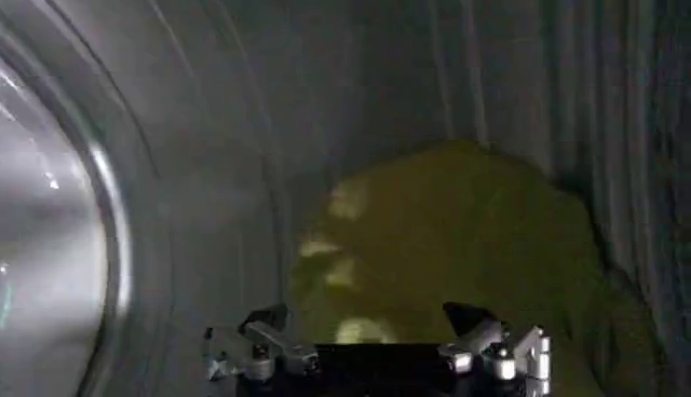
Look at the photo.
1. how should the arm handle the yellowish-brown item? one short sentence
Pinch a raised fold or edge gently and lift slowly, since it looks soft and floppy.
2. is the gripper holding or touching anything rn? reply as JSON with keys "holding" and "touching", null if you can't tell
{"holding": null, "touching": null}
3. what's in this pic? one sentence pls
A dim wrist-cam view of a gripper in front of a yellowish-brown, soft-looking item lying against a curved grey metallic surface, with a bright rounded shape at the left edge.
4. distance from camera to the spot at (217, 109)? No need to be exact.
Approximately 13in.
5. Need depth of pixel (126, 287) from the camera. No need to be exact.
Approximately 16in.
